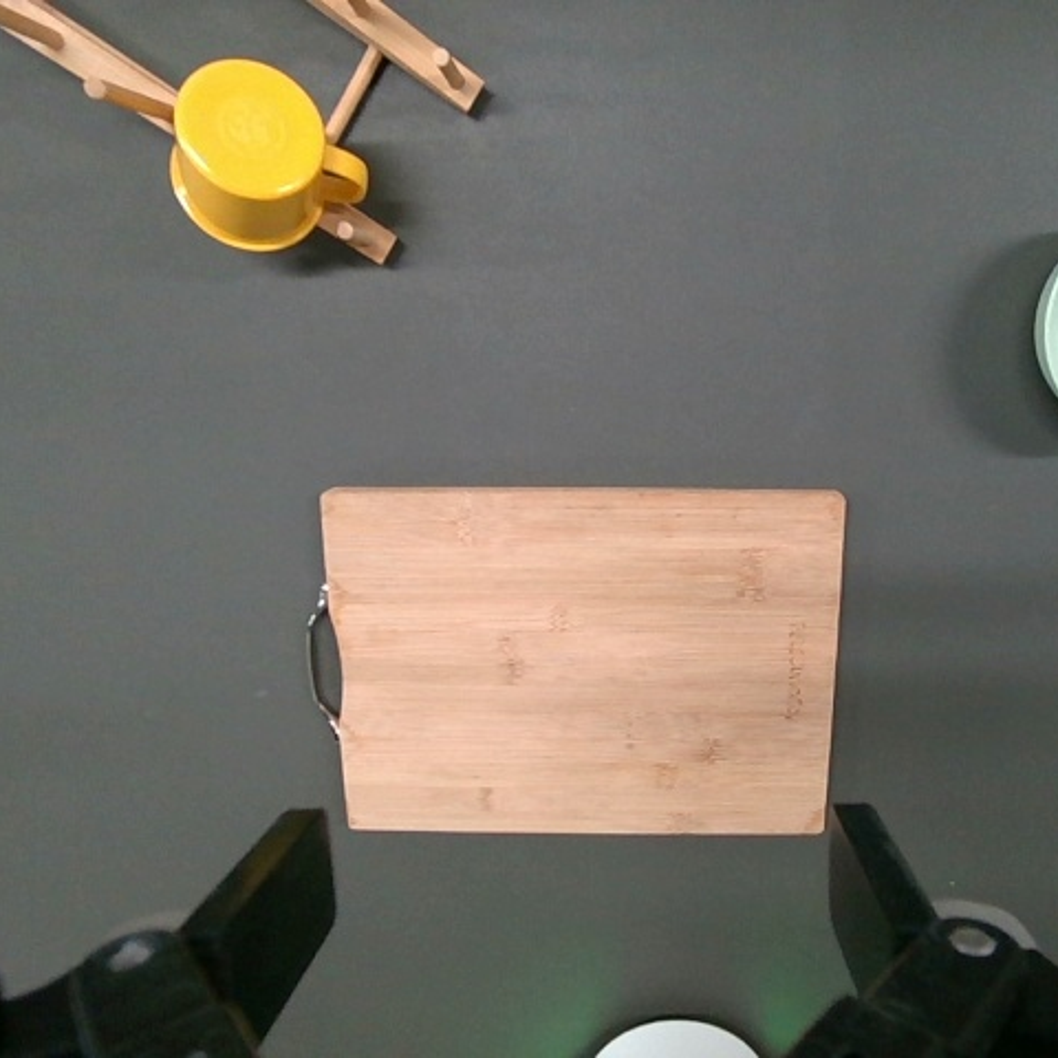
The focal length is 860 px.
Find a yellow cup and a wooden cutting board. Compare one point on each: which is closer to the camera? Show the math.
Yellow cup: at (256, 166), depth ≈ 40.9 cm
Wooden cutting board: at (574, 660), depth ≈ 56.5 cm
Compare the depths: 40.9 < 56.5
Closer: yellow cup
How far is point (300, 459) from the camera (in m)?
0.547
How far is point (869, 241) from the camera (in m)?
0.517
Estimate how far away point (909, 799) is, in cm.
59.9
